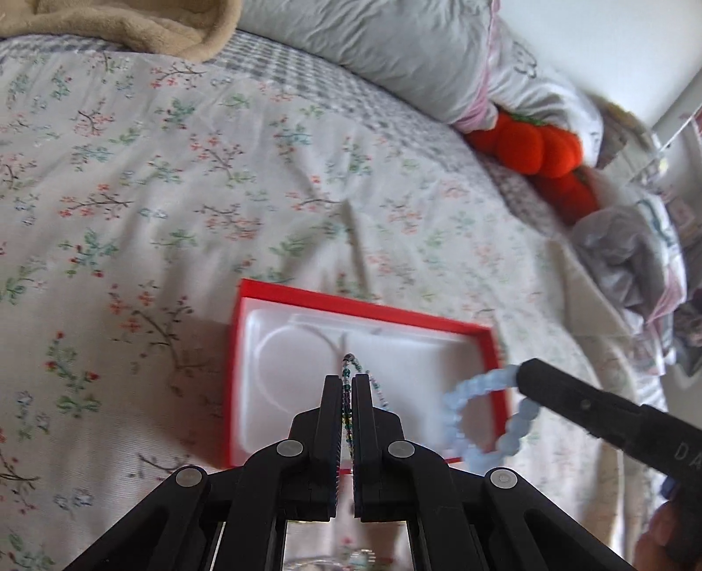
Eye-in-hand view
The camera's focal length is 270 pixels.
[request] Order the surface at column 390, row 121 and the surface at column 184, row 134 by distance to the camera: which is closest?
[reply] Of the surface at column 390, row 121 and the surface at column 184, row 134, the shallower in depth is the surface at column 184, row 134.
[request] the surface at column 472, row 171 further than 30 cm from cam
Yes or no?
[reply] yes
[request] Going by depth from the camera, is the surface at column 369, row 119 the nearer one relative to the surface at column 526, row 262? Yes or no?
[reply] yes
